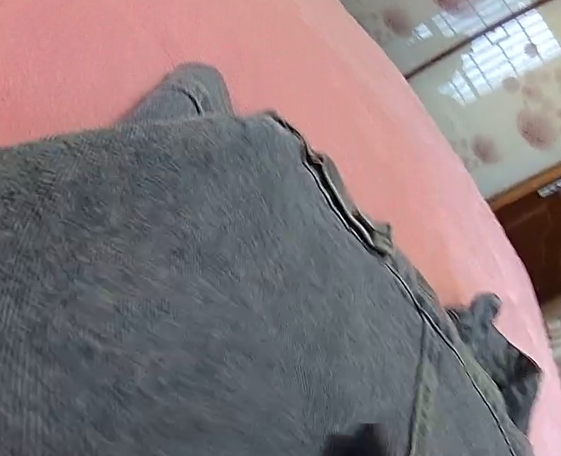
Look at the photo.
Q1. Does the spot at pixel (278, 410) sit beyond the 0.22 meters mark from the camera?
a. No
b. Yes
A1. a

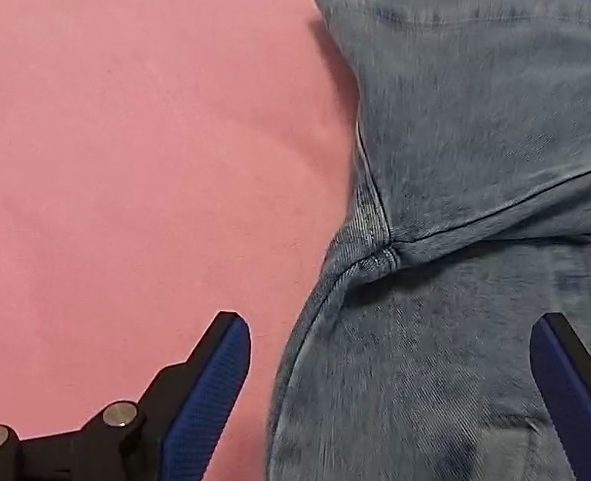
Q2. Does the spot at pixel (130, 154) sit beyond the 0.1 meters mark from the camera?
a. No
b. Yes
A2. b

